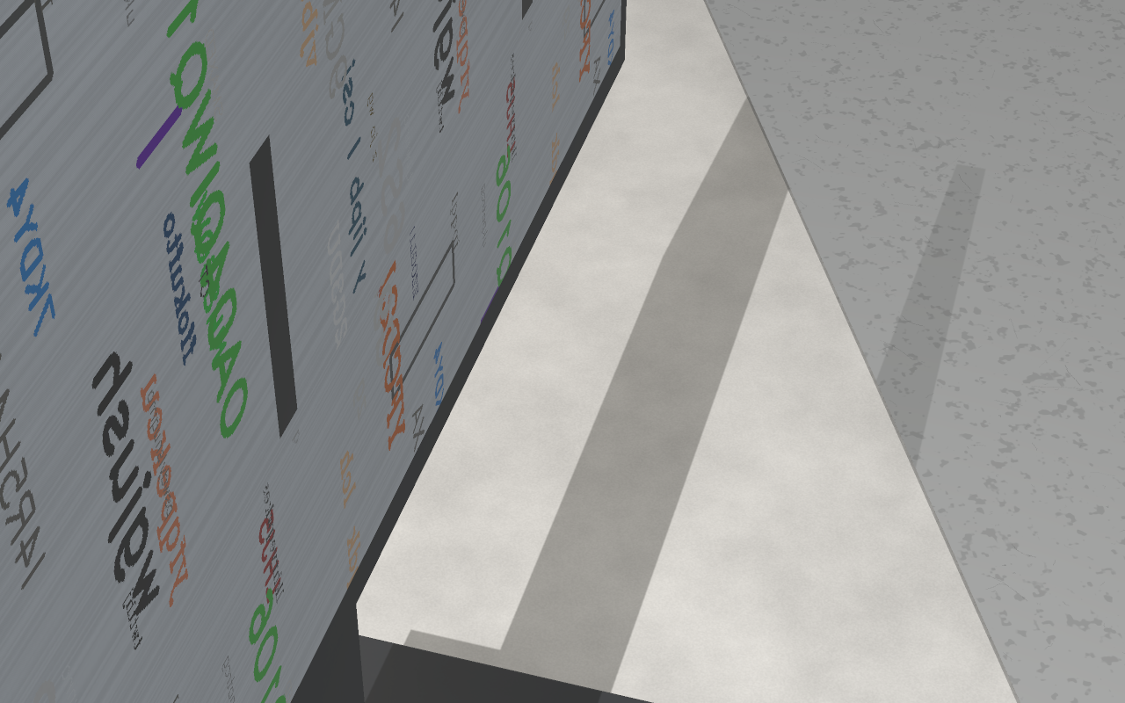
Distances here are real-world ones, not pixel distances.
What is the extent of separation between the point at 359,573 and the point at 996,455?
120.1 cm

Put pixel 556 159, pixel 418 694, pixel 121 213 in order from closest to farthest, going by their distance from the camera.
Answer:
pixel 121 213 < pixel 556 159 < pixel 418 694

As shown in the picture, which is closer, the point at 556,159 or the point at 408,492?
the point at 408,492

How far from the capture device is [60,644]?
33.9 cm

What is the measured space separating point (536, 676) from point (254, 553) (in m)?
0.26

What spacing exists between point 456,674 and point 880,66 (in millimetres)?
1490

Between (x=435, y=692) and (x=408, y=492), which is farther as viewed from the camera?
(x=435, y=692)

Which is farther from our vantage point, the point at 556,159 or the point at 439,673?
the point at 439,673

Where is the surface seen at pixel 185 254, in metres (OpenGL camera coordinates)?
(-0.065, 0.017, -0.358)

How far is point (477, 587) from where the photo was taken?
2.309 ft

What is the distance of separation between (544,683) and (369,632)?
66mm

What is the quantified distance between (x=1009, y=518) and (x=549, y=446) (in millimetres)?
900

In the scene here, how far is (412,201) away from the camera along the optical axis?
18.97 inches

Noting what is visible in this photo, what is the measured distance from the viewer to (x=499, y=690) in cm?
65.7

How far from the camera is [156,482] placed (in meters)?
0.36

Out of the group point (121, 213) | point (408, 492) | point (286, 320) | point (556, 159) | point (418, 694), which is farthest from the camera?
point (418, 694)

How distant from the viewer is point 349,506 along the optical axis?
47.9cm

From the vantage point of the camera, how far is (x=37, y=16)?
29.1 centimetres

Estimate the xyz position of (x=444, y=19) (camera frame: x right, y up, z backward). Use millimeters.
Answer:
(-27, 76, -479)

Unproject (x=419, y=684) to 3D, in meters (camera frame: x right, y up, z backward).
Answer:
(-0.045, -0.106, -0.658)

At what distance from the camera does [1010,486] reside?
1.61 meters

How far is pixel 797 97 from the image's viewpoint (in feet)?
6.62

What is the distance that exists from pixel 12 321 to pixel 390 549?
1.386 feet
